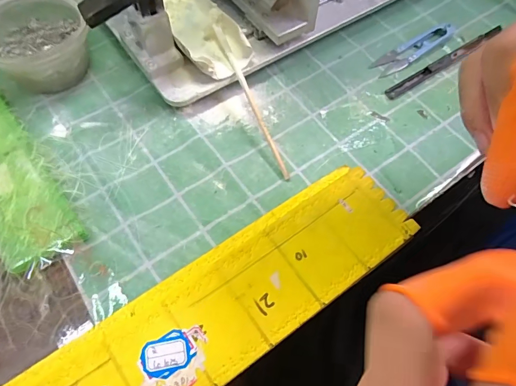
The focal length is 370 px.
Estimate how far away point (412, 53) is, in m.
0.37
